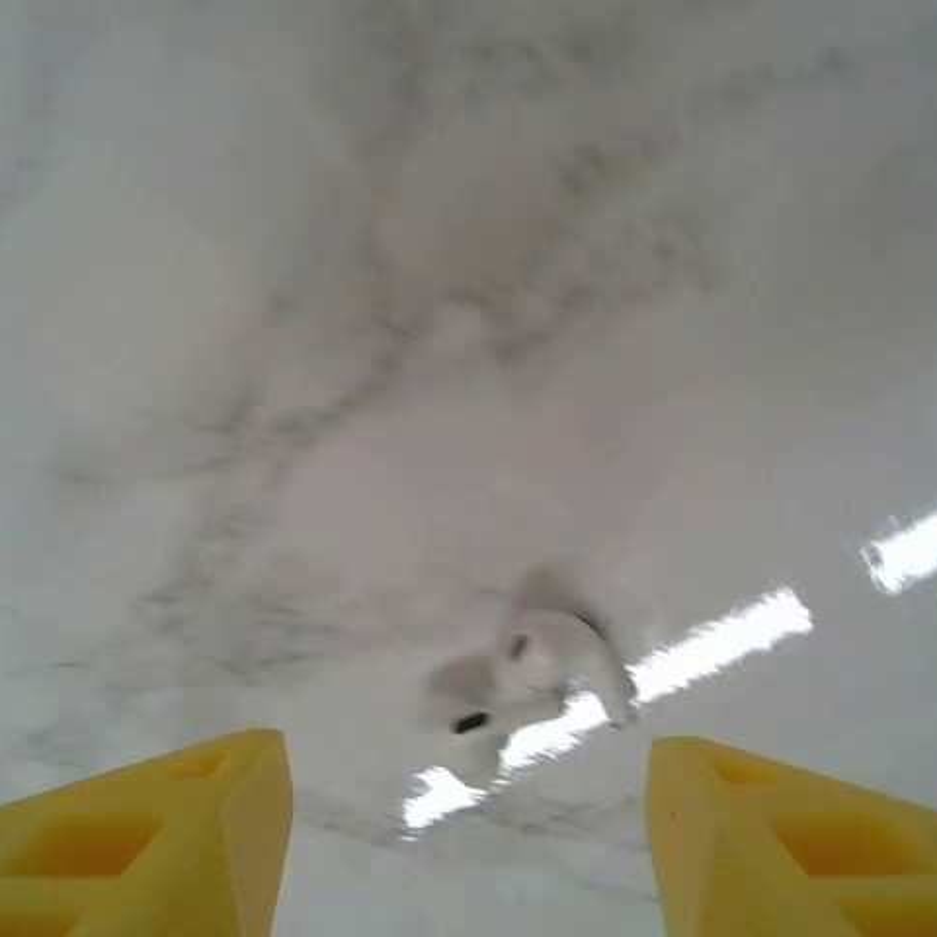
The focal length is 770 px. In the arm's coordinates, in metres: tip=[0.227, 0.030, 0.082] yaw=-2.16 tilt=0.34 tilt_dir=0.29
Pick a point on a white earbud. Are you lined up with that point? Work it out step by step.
White earbud: pixel (549, 649)
Where the gripper would land: (563, 562)
Offset right in the picture ≈ -0.002 m
Offset up in the picture ≈ -0.021 m
Picture right, in the arm's axes = (cos(yaw), sin(yaw)) = (cos(-2.16), sin(-2.16)) = (-0.556, -0.831)
Picture up, in the arm's axes = (-sin(yaw), cos(yaw)) = (0.831, -0.556)
Move = offset right × picture right + offset up × picture up = -0.002 × (-0.556, -0.831) + (-0.021) × (0.831, -0.556) = (-0.016, 0.013) m
Target = tip + move = (0.227, 0.030) + (-0.016, 0.013) = (0.211, 0.043) m
Length of the move = √((-0.016)² + 0.013²) = 0.021 m
Lined up (within 0.02 m)? 0.021 ≥ 0.02, so no
